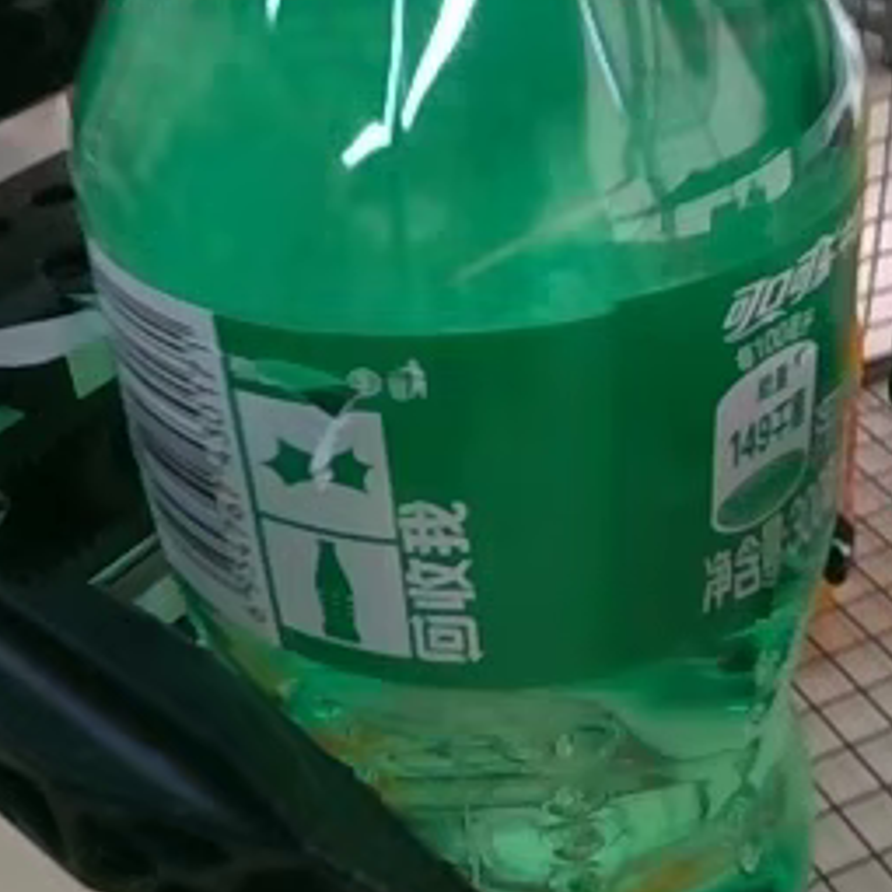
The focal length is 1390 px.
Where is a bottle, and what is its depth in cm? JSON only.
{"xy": [547, 271], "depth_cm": 9.2}
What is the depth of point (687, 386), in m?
0.097
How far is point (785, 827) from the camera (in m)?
0.132
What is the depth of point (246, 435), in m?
0.102
